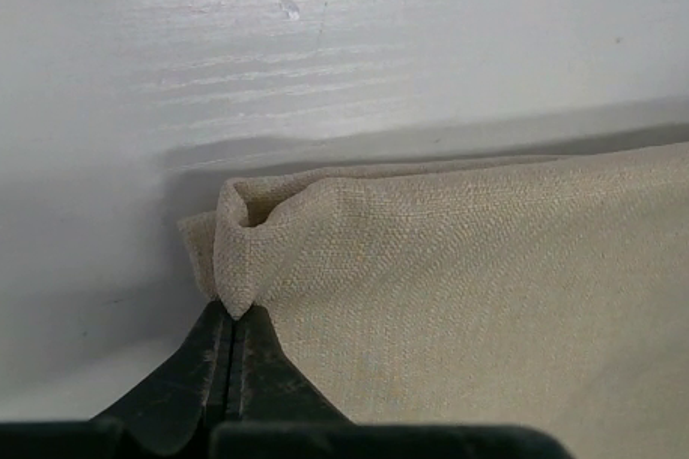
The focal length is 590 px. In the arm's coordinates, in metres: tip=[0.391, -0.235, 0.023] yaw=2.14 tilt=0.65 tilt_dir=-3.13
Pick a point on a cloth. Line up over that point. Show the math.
Cloth: pixel (552, 294)
Where the gripper would land: (226, 298)
Offset right in the picture ≈ 0.113 m
Offset up in the picture ≈ -0.016 m
Picture right, in the arm's axes = (cos(yaw), sin(yaw)) = (cos(2.14), sin(2.14)) = (-0.539, 0.842)
Picture up, in the arm's axes = (-sin(yaw), cos(yaw)) = (-0.842, -0.539)
Move = offset right × picture right + offset up × picture up = 0.113 × (-0.539, 0.842) + (-0.016) × (-0.842, -0.539) = (-0.047, 0.104) m
Target = tip + move = (0.391, -0.235) + (-0.047, 0.104) = (0.344, -0.131) m
Length of the move = √((-0.047)² + 0.104²) = 0.114 m
Already lined up (within 0.02 m)? 0.114 ≥ 0.02, so no
